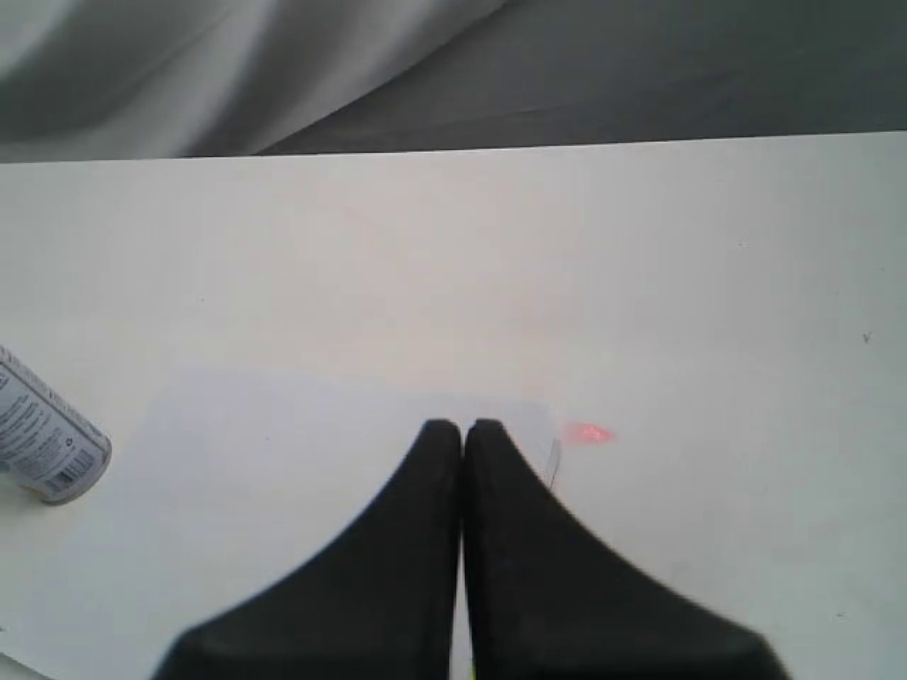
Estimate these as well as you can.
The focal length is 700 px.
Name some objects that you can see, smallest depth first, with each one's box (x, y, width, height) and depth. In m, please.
- silver can: [0, 346, 112, 158]; 0.470 m
- white paper sheet: [0, 370, 556, 310]; 0.479 m

